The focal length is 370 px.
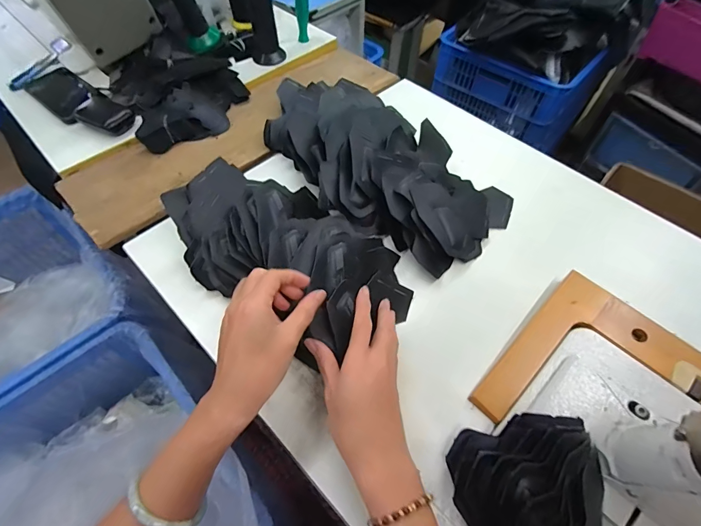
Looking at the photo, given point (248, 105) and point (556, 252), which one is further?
point (248, 105)

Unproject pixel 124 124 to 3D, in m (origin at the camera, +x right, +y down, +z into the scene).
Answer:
(-0.355, -0.218, 0.580)

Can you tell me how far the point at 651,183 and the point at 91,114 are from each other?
3.498 ft

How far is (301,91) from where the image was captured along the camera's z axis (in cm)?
55.3

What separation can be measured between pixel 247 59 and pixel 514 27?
739mm

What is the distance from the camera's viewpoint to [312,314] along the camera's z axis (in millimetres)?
327

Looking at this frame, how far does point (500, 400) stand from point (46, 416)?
688 millimetres

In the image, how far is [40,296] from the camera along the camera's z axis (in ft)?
2.892

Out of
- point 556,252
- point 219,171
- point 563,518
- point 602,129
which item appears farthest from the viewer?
point 602,129

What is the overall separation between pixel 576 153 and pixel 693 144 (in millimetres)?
388

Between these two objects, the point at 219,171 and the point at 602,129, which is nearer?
the point at 219,171

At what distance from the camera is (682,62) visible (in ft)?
3.520

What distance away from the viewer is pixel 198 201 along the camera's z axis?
0.415 m

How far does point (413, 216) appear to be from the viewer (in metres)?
0.431

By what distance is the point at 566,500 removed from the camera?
259 mm

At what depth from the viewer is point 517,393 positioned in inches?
14.00

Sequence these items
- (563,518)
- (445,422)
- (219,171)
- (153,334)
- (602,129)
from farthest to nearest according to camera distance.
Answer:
(602,129)
(153,334)
(219,171)
(445,422)
(563,518)

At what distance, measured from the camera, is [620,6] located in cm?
99.3

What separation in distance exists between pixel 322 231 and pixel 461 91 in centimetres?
112.1

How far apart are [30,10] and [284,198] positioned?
0.895 metres

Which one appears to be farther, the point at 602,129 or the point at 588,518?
the point at 602,129

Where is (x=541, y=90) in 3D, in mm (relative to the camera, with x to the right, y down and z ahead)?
(557, -504, 1076)

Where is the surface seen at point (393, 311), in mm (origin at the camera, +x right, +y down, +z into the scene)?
(46, 52, 397)
